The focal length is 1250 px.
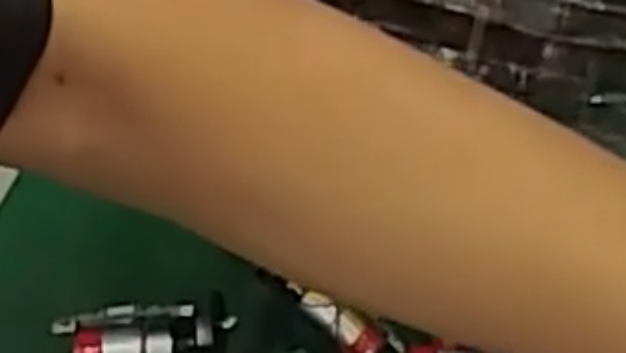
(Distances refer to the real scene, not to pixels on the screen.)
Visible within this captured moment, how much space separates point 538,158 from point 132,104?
0.09 metres

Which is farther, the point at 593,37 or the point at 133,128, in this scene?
the point at 593,37

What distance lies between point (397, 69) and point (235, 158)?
0.137ft

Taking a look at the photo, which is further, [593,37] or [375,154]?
[593,37]

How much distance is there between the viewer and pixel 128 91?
28.0 centimetres

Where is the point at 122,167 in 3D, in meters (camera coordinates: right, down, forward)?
(-0.045, -0.002, 0.293)

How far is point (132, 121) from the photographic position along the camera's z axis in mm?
282

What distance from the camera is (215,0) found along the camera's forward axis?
11.49 inches

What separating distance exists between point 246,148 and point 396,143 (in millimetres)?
34

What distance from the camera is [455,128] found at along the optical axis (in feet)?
0.89

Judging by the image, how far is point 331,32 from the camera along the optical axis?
0.29 m

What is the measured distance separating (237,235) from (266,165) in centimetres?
2.5

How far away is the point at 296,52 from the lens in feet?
0.93

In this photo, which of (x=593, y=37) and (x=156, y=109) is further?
(x=593, y=37)

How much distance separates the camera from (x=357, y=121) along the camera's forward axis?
0.27 meters

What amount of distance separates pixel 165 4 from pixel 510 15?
0.15m

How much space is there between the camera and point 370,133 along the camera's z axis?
0.27 m

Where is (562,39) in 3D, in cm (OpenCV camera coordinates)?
(8.1, -4.4, 40.7)

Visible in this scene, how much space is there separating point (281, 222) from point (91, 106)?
0.05 metres

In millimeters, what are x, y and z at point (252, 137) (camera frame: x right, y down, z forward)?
(-14, -9, 279)

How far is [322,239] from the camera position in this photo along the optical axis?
0.28 metres
